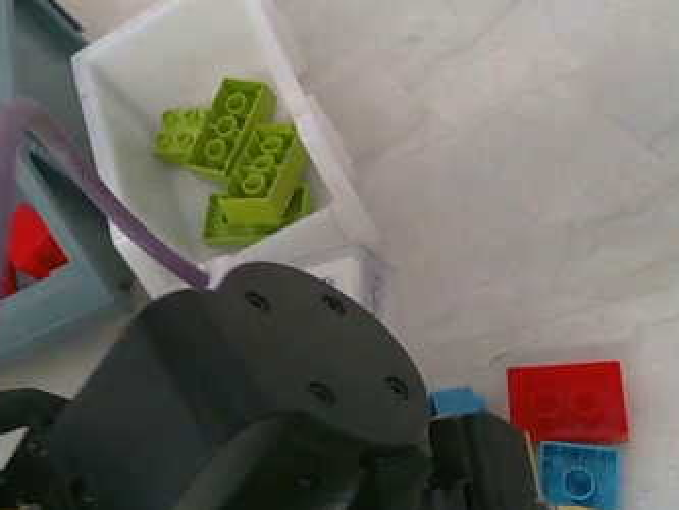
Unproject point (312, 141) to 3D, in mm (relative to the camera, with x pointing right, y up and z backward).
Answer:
(-13, 55, -389)

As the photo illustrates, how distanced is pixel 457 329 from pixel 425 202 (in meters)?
0.074

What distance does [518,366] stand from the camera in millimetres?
391

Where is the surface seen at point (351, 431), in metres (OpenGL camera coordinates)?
(0.002, -0.035, -0.159)

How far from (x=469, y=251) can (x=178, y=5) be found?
0.712ft

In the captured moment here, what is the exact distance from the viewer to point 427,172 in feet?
1.468

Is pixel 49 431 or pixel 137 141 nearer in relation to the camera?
pixel 49 431

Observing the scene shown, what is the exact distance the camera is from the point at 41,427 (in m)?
0.183

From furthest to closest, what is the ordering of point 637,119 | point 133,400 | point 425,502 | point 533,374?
point 637,119 > point 533,374 > point 425,502 > point 133,400

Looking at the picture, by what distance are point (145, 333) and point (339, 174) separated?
0.247m

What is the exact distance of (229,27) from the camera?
47.8cm

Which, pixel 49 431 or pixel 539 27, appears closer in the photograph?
pixel 49 431

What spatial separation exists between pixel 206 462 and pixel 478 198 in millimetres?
309

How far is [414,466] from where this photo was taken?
0.610 feet

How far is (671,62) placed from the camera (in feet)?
1.387

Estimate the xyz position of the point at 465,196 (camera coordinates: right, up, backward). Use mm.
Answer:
(66, 31, -434)

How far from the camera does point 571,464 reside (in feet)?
1.137

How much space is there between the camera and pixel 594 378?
35.5cm

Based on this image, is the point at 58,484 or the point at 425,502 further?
the point at 425,502

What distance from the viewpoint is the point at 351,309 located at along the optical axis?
0.657 feet

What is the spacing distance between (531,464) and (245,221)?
0.678 feet

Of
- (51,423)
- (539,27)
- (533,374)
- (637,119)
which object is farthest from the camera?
(539,27)

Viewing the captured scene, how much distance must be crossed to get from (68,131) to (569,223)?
0.288 metres
